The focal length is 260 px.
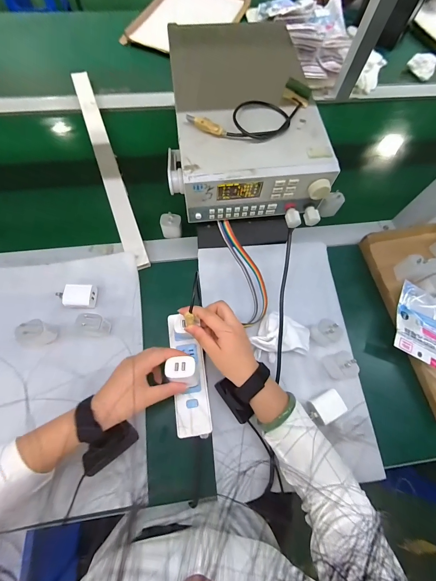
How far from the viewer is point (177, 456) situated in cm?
40.5

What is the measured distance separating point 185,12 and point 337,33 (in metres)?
0.479

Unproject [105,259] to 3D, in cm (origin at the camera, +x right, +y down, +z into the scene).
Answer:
(-21.1, -5.9, 48.7)

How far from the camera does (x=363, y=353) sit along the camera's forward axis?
1.578ft

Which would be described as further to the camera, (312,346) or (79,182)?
(79,182)

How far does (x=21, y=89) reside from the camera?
0.897m

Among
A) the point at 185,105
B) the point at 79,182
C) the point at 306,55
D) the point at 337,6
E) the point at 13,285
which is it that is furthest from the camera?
the point at 337,6

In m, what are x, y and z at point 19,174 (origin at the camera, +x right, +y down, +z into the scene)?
(-0.421, -0.246, 0.552)

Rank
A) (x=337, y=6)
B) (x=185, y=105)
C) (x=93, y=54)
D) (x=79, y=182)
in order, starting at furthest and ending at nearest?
(x=93, y=54)
(x=337, y=6)
(x=79, y=182)
(x=185, y=105)

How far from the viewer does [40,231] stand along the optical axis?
62.1 cm

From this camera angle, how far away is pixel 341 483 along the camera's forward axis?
348 millimetres

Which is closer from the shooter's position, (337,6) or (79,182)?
(79,182)

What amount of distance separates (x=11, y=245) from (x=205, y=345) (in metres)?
0.521

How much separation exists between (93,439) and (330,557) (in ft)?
1.048

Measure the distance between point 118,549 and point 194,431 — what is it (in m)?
0.217

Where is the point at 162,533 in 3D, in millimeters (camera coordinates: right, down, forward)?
(-89, 389, 416)

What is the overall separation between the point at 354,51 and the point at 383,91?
0.557 ft

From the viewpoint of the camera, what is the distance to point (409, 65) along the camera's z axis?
754 millimetres

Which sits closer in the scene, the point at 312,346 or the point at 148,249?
the point at 312,346

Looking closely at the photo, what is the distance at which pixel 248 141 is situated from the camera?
36.1 centimetres

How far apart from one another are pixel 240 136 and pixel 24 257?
17.24 inches

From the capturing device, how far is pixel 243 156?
35.7 cm

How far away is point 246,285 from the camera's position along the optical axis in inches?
19.64
